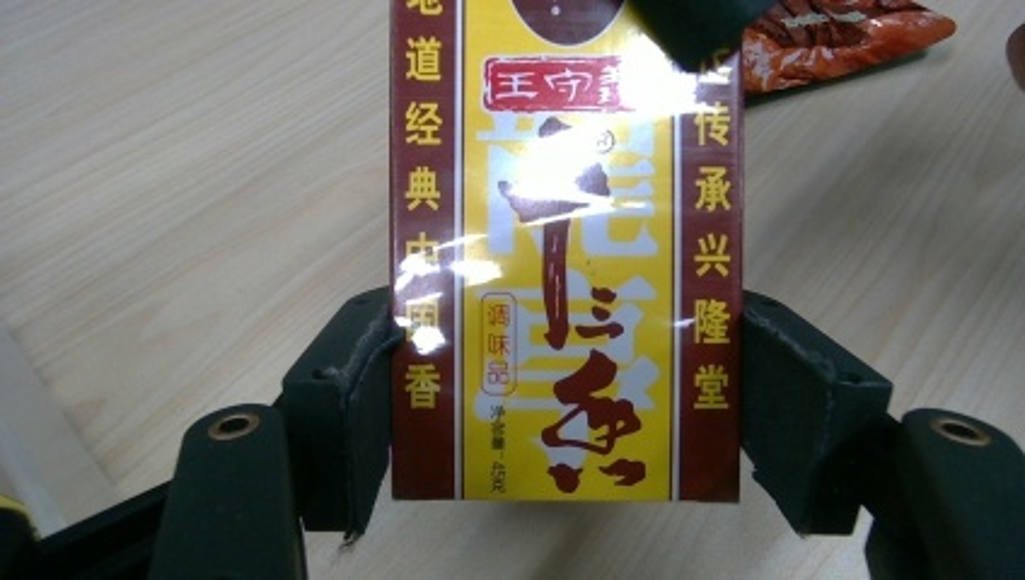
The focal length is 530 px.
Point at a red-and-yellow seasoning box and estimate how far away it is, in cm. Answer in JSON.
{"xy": [566, 177], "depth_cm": 8.4}
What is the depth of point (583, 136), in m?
0.084
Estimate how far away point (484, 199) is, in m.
0.085
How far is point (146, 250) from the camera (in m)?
0.203
